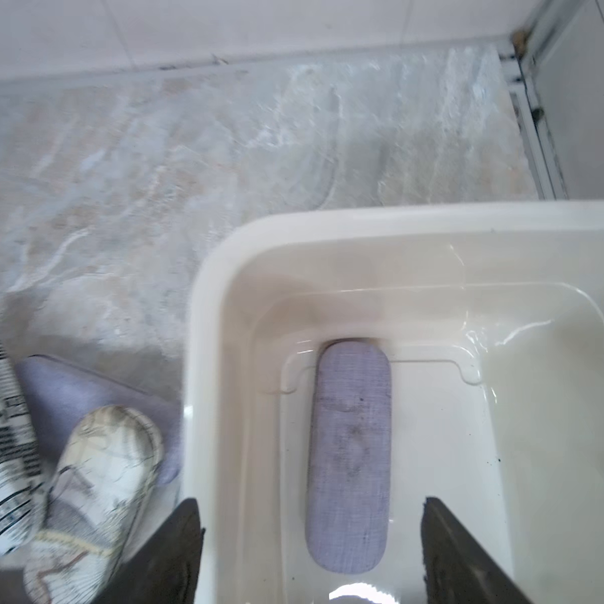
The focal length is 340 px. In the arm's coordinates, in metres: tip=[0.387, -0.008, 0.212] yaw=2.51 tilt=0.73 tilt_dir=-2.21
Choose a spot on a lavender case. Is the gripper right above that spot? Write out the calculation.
Lavender case: at (350, 455)
Going straight down, the gripper lands at: (307, 452)
Gap right in the image ≈ 0.032 m
Gap up in the image ≈ -0.001 m
Image right, in the arm's axes = (cos(yaw), sin(yaw)) = (cos(2.51), sin(2.51)) = (-0.807, 0.590)
Image up, in the arm's axes = (-sin(yaw), cos(yaw)) = (-0.590, -0.807)
Move = gap right × image right + gap up × image up = 0.032 × (-0.807, 0.590) + (-0.001) × (-0.590, -0.807) = (-0.025, 0.020) m
Goal = tip + move = (0.387, -0.008) + (-0.025, 0.020) = (0.362, 0.012) m
Length of the move = √((-0.025)² + 0.020²) = 0.032 m
Lined up (within 0.02 m)? 0.032 ≥ 0.02, so no
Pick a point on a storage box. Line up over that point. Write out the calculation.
Storage box: at (465, 214)
Going straight down, the gripper lands at: (307, 452)
Gap right in the image ≈ 0.068 m
Gap up in the image ≈ 0.103 m
Image right, in the arm's axes = (cos(yaw), sin(yaw)) = (cos(2.51), sin(2.51)) = (-0.807, 0.590)
Image up, in the arm's axes = (-sin(yaw), cos(yaw)) = (-0.590, -0.807)
Move = gap right × image right + gap up × image up = 0.068 × (-0.807, 0.590) + 0.103 × (-0.590, -0.807) = (-0.116, -0.043) m
Goal = tip + move = (0.387, -0.008) + (-0.116, -0.043) = (0.271, -0.051) m
Length of the move = √((-0.116)² + (-0.043)²) = 0.124 m
Lined up already (within 0.02 m)? 0.124 ≥ 0.02, so no
